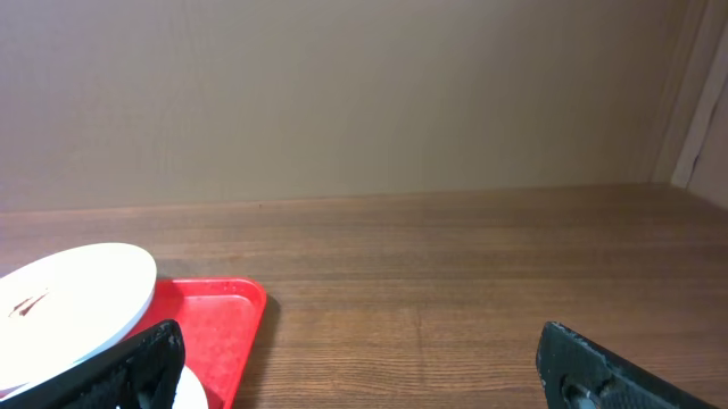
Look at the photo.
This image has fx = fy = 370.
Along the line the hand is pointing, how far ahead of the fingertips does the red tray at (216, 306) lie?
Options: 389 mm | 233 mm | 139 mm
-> 233 mm
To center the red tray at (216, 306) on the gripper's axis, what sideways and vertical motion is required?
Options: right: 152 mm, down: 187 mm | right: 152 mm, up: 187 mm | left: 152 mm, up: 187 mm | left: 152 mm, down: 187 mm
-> left: 152 mm, down: 187 mm
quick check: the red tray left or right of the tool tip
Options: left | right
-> left
